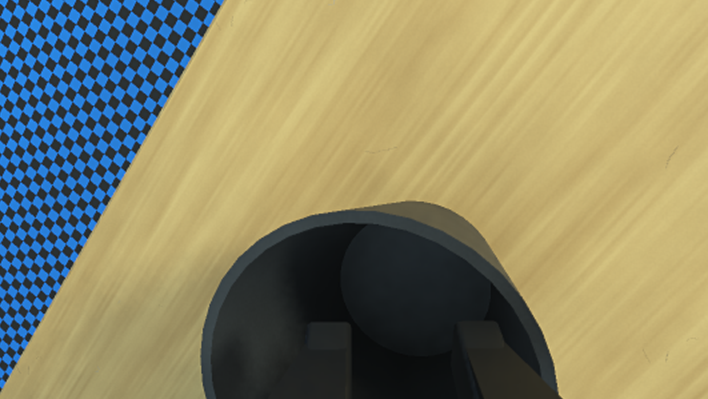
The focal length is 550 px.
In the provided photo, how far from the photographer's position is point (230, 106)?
21.5 centimetres

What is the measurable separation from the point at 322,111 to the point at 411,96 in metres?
0.034

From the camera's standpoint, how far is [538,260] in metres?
0.195

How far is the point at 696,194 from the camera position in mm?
178

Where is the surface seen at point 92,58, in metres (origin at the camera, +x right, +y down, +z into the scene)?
(-0.454, -0.245, 0.950)

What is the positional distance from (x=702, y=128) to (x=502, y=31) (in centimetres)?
7.0

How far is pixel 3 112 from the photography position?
3.355 feet

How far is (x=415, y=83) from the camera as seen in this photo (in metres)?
0.194

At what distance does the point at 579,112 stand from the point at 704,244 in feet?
0.194

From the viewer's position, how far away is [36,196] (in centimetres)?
103.9

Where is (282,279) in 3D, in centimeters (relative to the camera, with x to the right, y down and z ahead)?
(-2.2, 2.4, 16.7)

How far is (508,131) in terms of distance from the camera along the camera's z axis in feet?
0.621

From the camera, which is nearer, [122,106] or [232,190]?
[232,190]

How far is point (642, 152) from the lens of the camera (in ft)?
0.589

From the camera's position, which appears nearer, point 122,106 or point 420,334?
point 420,334

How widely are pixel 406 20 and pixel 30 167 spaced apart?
3.434 ft

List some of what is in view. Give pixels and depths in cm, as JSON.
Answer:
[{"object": "cup", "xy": [382, 306], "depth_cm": 21.0}]
